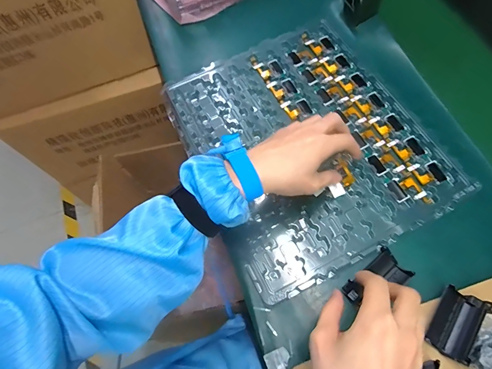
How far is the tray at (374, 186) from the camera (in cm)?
45.0
